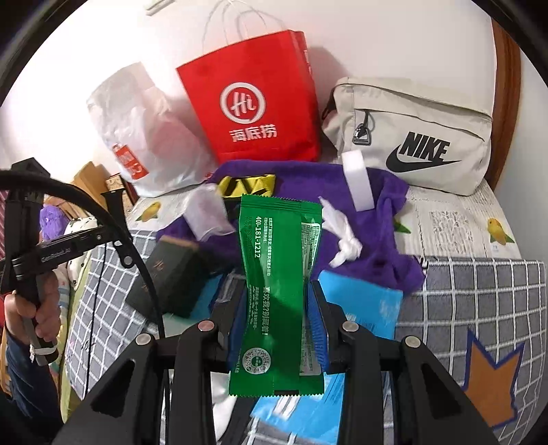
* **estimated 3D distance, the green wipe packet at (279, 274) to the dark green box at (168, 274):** 18.6 cm
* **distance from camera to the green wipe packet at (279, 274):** 11.7 cm
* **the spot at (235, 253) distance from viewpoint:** 27.0 cm
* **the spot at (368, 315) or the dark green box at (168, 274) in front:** the spot at (368, 315)
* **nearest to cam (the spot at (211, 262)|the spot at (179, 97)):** the spot at (211, 262)
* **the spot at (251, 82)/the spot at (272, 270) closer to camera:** the spot at (272, 270)
